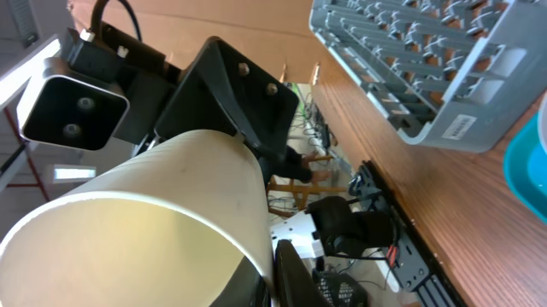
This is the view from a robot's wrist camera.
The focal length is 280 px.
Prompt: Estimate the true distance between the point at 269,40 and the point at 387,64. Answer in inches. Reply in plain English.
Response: The point at 387,64 lies at a distance from the point at 269,40 of about 14.8 in.

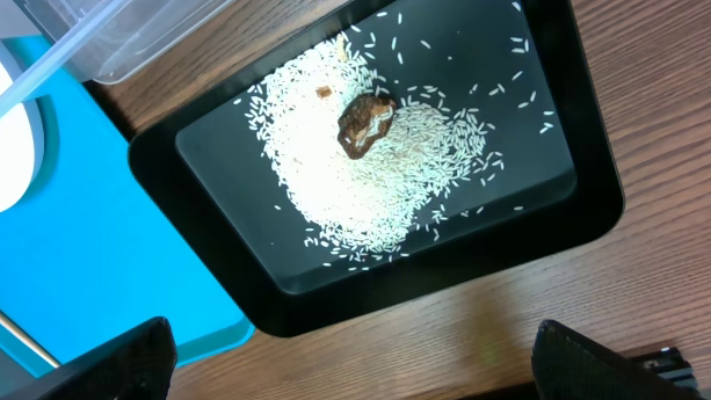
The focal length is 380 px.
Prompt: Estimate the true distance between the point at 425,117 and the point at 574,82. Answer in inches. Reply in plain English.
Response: The point at 574,82 lies at a distance from the point at 425,117 of about 3.4 in.

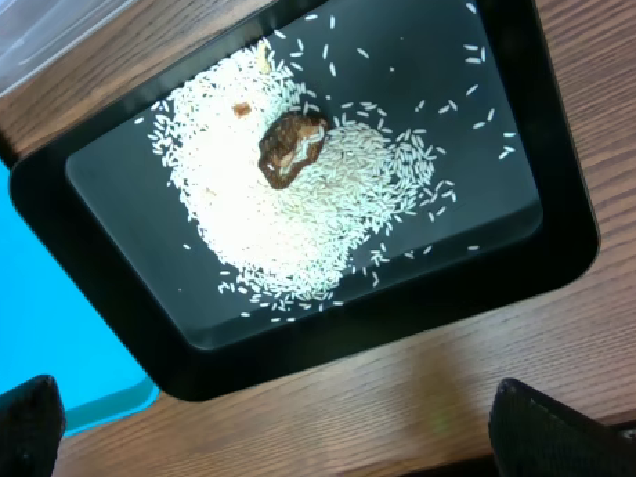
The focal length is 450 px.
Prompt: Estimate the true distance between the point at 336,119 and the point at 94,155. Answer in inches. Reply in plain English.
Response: The point at 94,155 lies at a distance from the point at 336,119 of about 5.7 in.

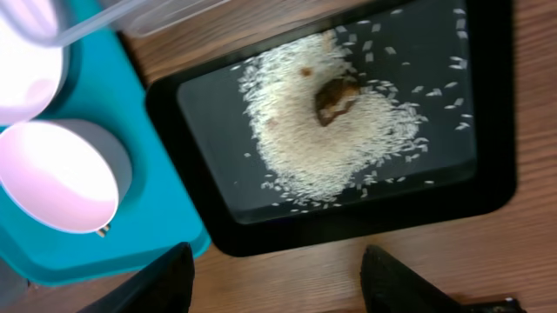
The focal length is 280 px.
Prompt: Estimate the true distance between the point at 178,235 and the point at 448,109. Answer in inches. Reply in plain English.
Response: The point at 448,109 lies at a distance from the point at 178,235 of about 12.3 in.

